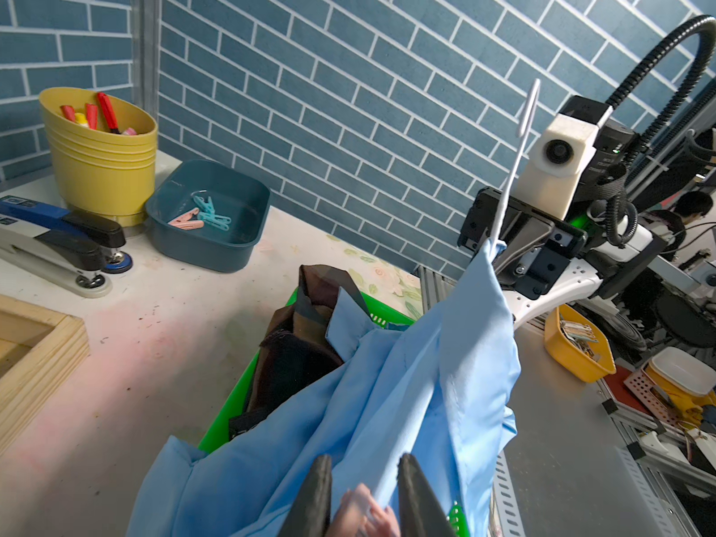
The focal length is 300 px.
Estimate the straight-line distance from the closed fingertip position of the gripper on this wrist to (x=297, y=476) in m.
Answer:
0.14

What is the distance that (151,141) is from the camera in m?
0.42

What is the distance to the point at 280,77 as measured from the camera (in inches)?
25.76

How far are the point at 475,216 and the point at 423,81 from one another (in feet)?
1.45

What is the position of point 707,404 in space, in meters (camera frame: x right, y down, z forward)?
(1.337, 0.485, 1.090)

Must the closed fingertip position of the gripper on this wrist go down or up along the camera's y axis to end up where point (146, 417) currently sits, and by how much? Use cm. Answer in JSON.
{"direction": "down", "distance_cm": 8.9}

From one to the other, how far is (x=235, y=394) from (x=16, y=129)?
54.1 cm

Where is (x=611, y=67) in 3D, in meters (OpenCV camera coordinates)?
(0.477, -0.352, 0.581)

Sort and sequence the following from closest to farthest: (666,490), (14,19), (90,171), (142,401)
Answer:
(142,401) < (90,171) < (14,19) < (666,490)

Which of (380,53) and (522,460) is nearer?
(522,460)

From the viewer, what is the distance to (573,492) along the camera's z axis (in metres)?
0.48

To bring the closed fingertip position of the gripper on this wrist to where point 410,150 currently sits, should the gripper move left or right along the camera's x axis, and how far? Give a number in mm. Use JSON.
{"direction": "right", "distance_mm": 116}

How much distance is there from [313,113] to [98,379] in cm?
58.6

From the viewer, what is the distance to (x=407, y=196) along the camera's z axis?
2.459 ft

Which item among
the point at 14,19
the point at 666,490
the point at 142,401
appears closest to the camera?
the point at 142,401

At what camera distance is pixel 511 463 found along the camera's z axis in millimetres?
470

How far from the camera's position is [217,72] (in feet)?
2.17

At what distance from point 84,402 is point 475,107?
2.483ft

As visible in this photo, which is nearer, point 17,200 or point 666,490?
point 17,200

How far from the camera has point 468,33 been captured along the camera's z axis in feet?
1.91

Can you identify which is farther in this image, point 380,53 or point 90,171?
point 380,53

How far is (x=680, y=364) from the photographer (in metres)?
1.17

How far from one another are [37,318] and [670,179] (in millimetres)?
1047

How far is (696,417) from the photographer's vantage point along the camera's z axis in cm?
102.3

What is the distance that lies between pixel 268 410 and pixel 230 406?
3.8 centimetres

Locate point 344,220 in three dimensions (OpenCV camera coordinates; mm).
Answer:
(-35, -113, 797)

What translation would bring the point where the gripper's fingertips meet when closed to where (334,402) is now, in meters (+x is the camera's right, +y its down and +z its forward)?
(-0.022, 0.051, 0.158)
